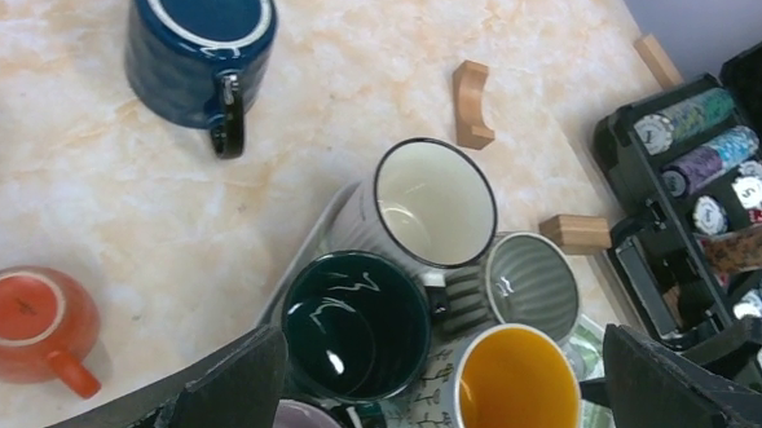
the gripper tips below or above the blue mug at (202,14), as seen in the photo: below
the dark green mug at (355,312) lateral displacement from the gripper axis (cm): left: 6
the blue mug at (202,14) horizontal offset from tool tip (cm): left: 14
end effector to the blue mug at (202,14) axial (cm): 25
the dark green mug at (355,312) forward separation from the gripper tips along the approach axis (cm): 14
